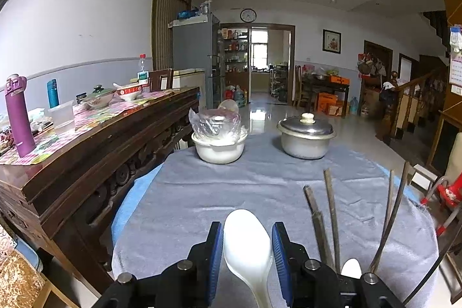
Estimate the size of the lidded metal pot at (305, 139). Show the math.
Physical span ≈ 16.8 cm
Edges: (302, 113), (312, 160)
Span in the image = √((312 − 302)² + (160 − 113)²) = 48 px
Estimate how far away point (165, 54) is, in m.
2.342
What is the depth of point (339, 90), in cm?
363.6
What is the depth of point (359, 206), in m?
0.448
